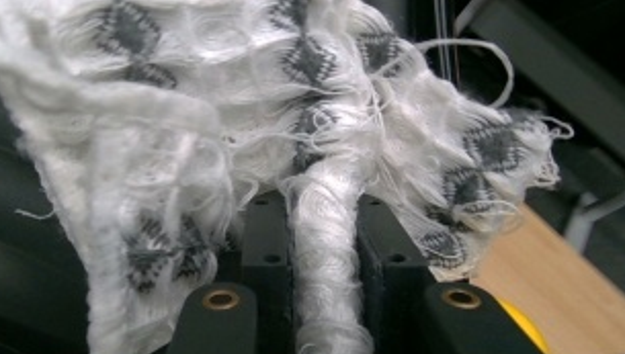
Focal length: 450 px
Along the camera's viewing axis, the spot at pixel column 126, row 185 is 10.0 cm out.
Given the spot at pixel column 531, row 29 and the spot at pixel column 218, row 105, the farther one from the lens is the spot at pixel column 531, row 29.
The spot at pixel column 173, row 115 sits 10.6 cm from the camera.
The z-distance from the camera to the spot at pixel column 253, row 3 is 11.4 cm.
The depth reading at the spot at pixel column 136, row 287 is 9.7 cm.
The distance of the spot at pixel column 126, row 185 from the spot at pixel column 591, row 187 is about 192.5 cm.
